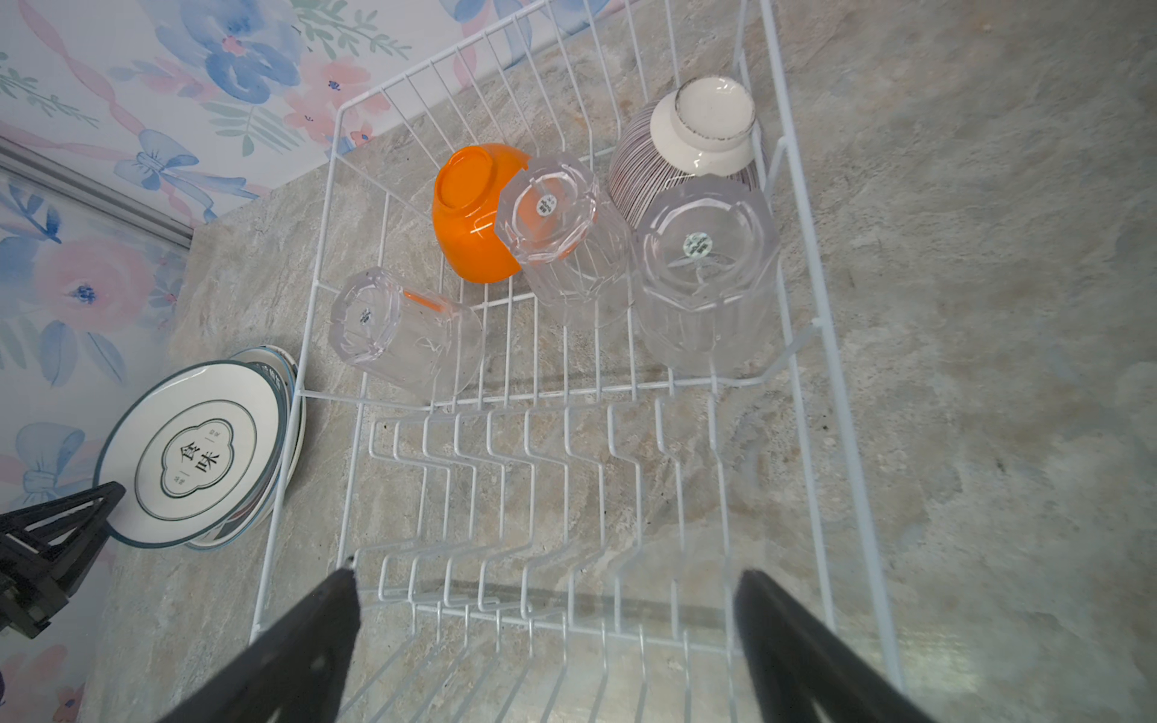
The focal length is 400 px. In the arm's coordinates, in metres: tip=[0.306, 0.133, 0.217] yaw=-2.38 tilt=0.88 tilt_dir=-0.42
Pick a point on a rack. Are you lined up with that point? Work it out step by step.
Rack: pixel (580, 498)
Spot straight below the gripper: (672, 537)
Gap right in the picture ~ -0.064 m
Gap up in the picture ~ 0.025 m
Picture right, in the arm's axes = (cos(yaw), sin(yaw)) = (cos(-2.38), sin(-2.38)) = (-0.724, -0.690)
Picture up, in the arm's axes = (-sin(yaw), cos(yaw)) = (0.690, -0.724)
Move = gap right * picture right + gap up * picture up = -0.064 * (-0.724, -0.690) + 0.025 * (0.690, -0.724) = (0.064, 0.026) m
Goal = tip + move = (0.306, 0.133) + (0.064, 0.026) = (0.370, 0.159) m
Distance to move = sqrt(0.064**2 + 0.026**2) = 0.069 m
Lined up (within 0.02 m)? 0.069 >= 0.02, so no
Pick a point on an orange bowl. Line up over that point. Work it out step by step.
Orange bowl: pixel (479, 169)
Spot straight below the gripper: (672, 537)
Gap right in the picture ~ -0.108 m
Gap up in the picture ~ 0.256 m
Picture right, in the arm's axes = (cos(yaw), sin(yaw)) = (cos(-2.38), sin(-2.38)) = (-0.724, -0.690)
Picture up, in the arm's axes = (-sin(yaw), cos(yaw)) = (0.690, -0.724)
Move = gap right * picture right + gap up * picture up = -0.108 * (-0.724, -0.690) + 0.256 * (0.690, -0.724) = (0.255, -0.111) m
Goal = tip + move = (0.306, 0.133) + (0.255, -0.111) = (0.561, 0.022) m
Distance to move = sqrt(0.255**2 + (-0.111)**2) = 0.278 m
Lined up already (within 0.02 m)? 0.278 >= 0.02, so no
